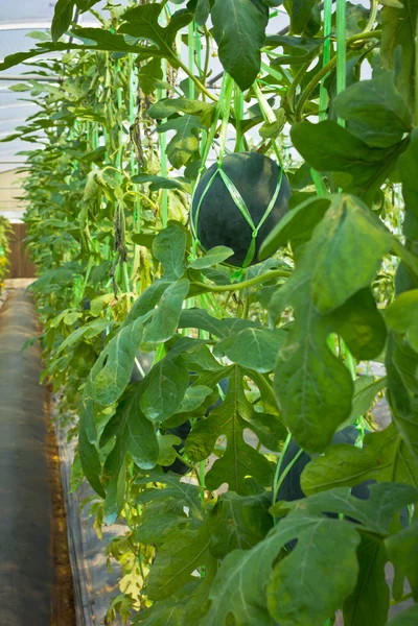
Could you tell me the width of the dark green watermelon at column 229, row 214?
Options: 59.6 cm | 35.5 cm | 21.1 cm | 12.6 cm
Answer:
21.1 cm
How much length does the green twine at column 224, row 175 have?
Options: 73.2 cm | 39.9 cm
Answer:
39.9 cm
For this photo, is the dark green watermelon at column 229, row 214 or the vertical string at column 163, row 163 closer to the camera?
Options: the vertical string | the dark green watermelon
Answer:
the dark green watermelon
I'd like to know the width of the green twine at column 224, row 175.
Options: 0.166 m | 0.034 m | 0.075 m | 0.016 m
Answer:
0.166 m
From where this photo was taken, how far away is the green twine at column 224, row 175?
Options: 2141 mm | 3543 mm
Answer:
2141 mm
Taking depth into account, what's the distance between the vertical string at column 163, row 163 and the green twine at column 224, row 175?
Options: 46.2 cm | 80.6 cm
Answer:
80.6 cm
